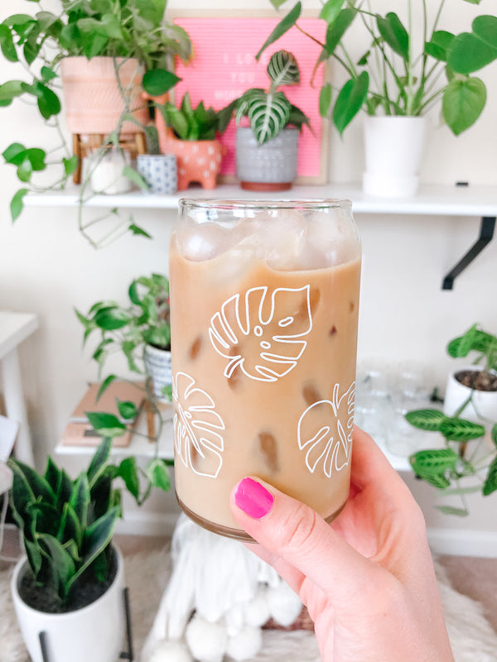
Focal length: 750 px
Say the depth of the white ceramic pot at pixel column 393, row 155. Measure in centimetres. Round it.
134 cm.

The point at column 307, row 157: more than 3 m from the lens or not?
Nope.

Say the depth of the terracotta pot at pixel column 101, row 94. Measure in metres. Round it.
1.36 m.

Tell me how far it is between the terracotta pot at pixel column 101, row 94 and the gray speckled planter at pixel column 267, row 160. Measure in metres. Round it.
0.32 m.

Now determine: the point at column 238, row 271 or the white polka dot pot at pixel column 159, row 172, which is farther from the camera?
The white polka dot pot at pixel column 159, row 172.

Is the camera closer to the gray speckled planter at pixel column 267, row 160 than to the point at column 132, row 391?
Yep.

